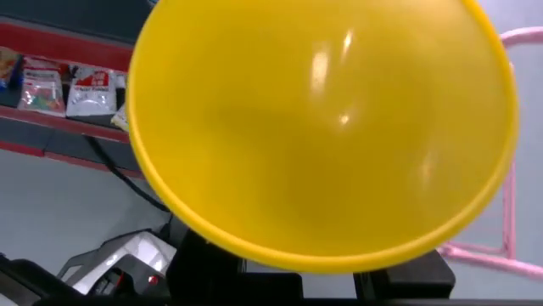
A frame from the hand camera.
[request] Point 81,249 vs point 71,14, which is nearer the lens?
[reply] point 71,14
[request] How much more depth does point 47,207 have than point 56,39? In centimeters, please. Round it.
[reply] 81 centimetres
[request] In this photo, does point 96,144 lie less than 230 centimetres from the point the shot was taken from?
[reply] yes
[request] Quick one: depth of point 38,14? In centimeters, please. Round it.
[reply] 35 centimetres
